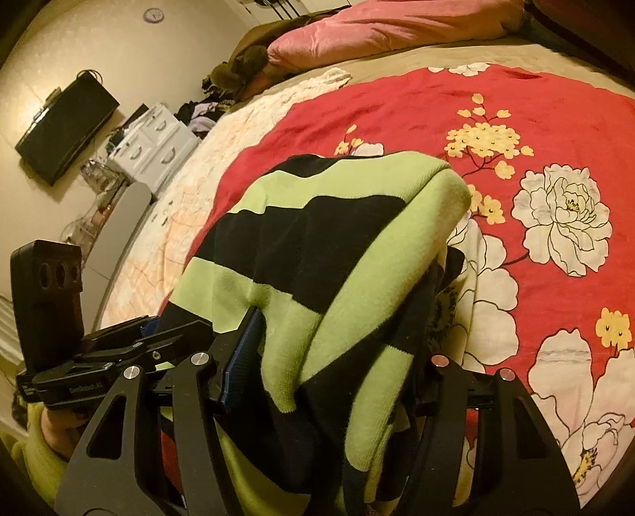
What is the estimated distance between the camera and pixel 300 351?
7.1 centimetres

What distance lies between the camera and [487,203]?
0.165 m

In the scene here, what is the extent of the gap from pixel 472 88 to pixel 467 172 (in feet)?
0.555

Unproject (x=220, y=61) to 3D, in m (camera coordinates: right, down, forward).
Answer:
(-1.026, -2.026, 1.837)

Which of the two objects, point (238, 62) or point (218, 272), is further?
point (238, 62)

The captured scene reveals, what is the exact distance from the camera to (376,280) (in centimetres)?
6.4

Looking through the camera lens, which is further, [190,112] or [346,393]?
[190,112]

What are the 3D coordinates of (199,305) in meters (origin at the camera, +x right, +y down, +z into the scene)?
(-0.084, 0.037, 0.156)

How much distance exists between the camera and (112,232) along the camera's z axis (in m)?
1.037

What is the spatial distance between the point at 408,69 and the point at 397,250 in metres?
0.515

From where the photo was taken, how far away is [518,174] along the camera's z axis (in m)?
0.156

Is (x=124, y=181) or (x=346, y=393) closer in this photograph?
(x=346, y=393)

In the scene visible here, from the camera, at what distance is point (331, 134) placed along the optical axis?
0.323 m

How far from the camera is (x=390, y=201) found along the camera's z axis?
0.241 ft

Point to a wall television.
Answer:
[63, 131]

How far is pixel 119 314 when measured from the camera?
1.467 feet

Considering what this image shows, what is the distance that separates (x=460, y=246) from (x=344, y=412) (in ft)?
0.478

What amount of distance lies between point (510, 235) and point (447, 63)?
419mm
